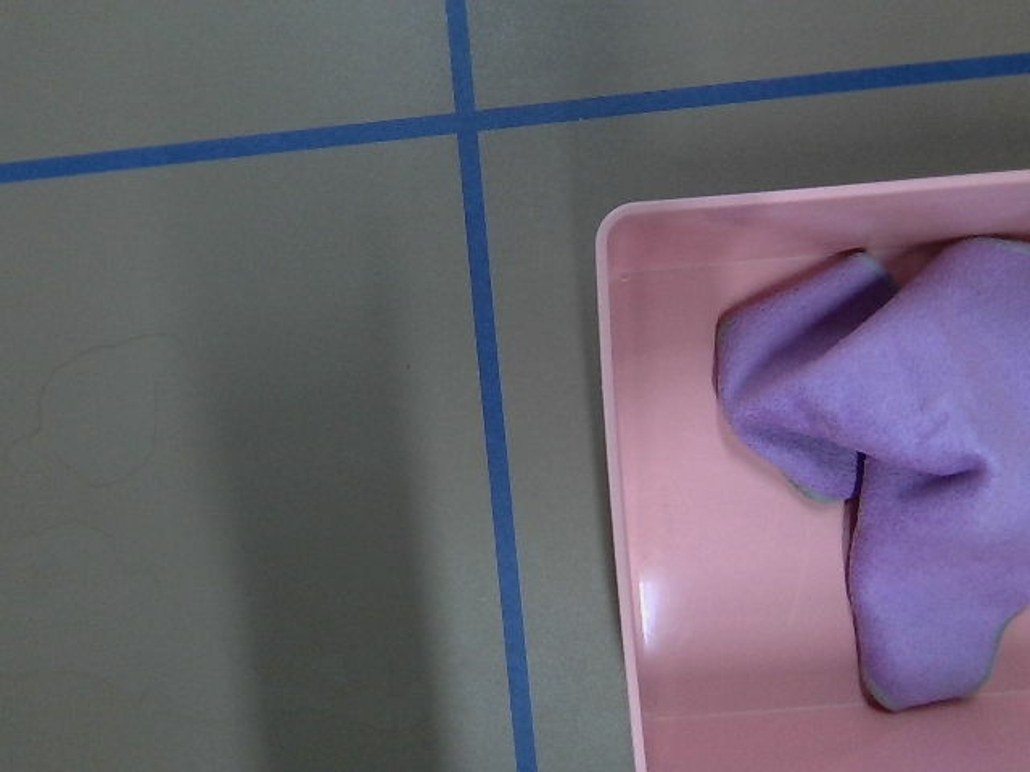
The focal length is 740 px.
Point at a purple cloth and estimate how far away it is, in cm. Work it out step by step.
Location: (902, 467)
Edge pixels: (872, 258), (872, 698)
Size in pixels = 698 - 258 = 440 px
Physical size ~ 21.1 cm
Distance from the camera = focal length * physical size / size in pixels = 740 * 21.1 / 440 = 35.5 cm
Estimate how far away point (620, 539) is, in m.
0.27
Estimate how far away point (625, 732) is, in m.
0.37
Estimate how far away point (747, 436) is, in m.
0.34
